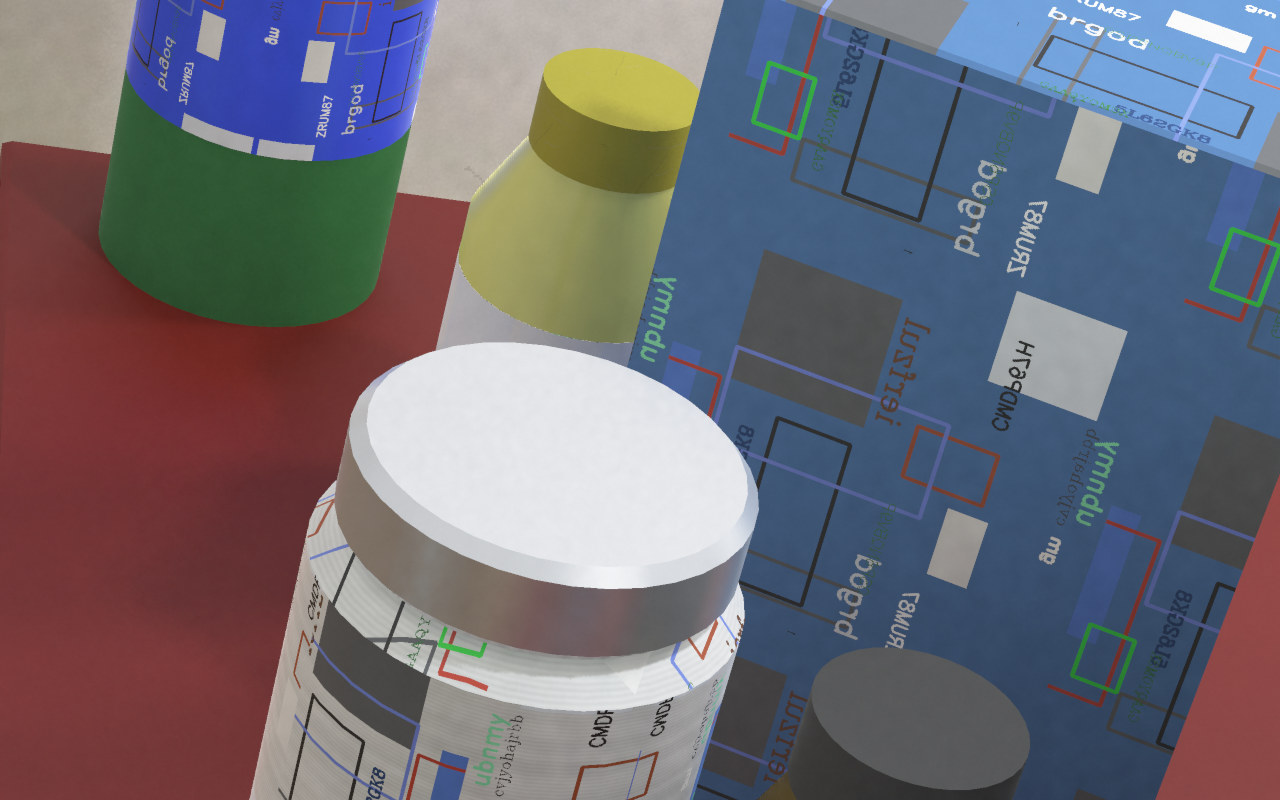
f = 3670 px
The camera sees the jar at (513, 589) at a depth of 0.467 meters.
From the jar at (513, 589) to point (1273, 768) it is 0.279 meters.
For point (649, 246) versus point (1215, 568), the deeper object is point (649, 246).
